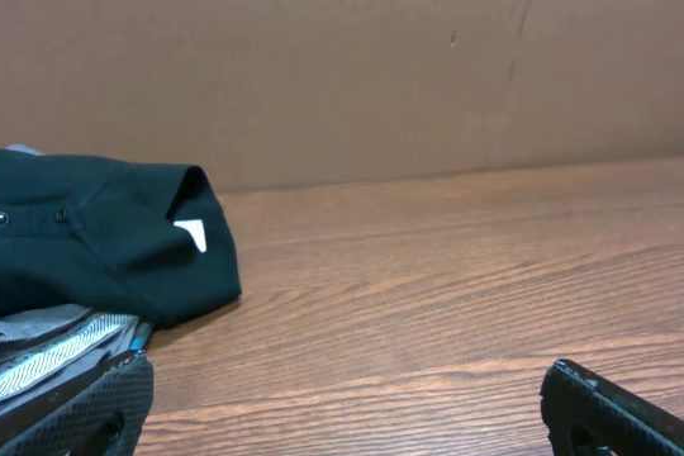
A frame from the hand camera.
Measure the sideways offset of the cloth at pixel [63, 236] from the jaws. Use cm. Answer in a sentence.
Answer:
Centering the tool tip on the cloth at pixel [63, 236] calls for a sideways translation of 20.9 cm left.
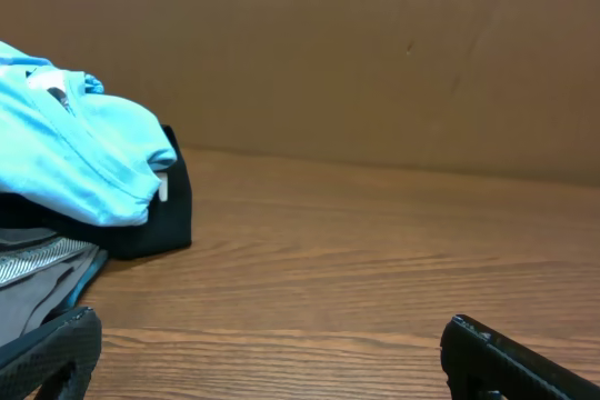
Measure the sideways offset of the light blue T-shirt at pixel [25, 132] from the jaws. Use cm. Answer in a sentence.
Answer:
Centering the tool tip on the light blue T-shirt at pixel [25, 132] calls for a sideways translation of 18.3 cm left.
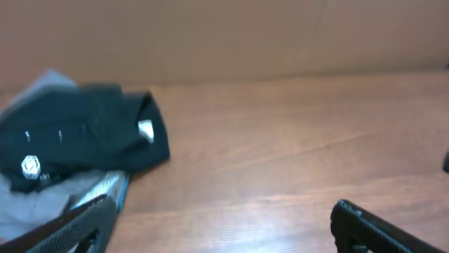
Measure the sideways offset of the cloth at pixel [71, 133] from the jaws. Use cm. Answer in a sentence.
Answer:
Centering the tool tip on the cloth at pixel [71, 133] calls for a sideways translation of 24.0 cm left.
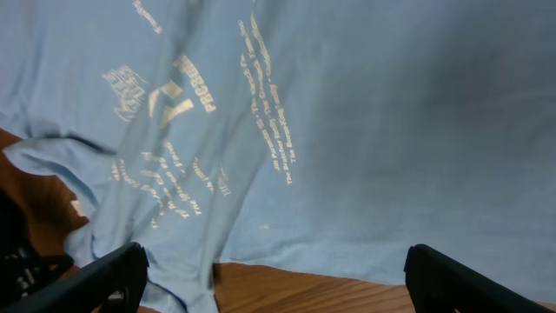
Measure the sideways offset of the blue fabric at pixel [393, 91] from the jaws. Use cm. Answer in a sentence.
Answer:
Centering the tool tip on the blue fabric at pixel [393, 91] calls for a sideways translation of 7.9 cm right.
